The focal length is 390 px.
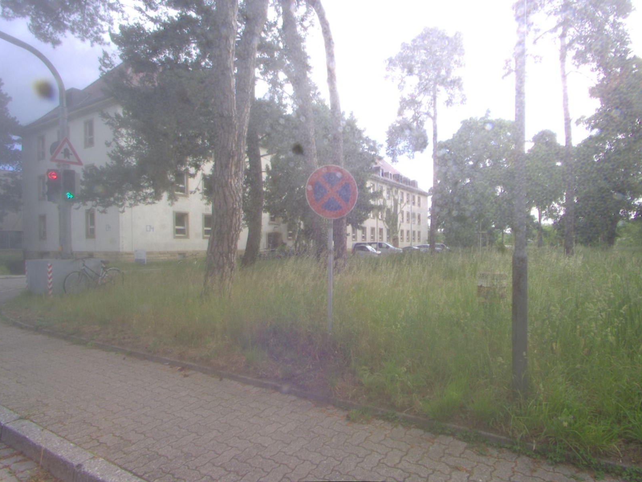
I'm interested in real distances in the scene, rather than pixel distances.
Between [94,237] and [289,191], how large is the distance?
52.2 ft

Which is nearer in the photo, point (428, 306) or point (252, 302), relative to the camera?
point (428, 306)

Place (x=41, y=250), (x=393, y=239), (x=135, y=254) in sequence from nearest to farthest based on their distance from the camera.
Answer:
(x=135, y=254), (x=41, y=250), (x=393, y=239)

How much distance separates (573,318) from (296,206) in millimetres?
28079

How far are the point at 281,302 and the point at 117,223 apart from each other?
96.8ft

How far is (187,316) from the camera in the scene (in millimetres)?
5763

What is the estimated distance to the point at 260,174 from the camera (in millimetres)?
18153

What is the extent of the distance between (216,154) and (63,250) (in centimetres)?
3489

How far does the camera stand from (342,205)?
4457 millimetres

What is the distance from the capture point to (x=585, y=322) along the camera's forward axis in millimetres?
3854

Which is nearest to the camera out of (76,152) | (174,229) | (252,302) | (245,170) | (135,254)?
(252,302)

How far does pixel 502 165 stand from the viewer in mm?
51443

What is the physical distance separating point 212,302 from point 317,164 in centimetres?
609

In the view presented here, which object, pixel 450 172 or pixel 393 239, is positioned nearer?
pixel 450 172

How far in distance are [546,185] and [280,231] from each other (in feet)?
94.0

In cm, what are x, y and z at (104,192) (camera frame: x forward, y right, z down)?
(1775, -939, -204)

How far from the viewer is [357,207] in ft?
14.6

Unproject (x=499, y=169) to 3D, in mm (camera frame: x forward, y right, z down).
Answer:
(50007, 23209, -8859)

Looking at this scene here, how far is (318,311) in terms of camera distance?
18.8 ft

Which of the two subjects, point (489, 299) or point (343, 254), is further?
point (343, 254)

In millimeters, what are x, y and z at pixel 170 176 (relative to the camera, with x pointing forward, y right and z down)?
(10560, -3906, -1608)

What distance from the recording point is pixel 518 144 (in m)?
2.89

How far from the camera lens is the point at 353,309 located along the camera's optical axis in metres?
4.89
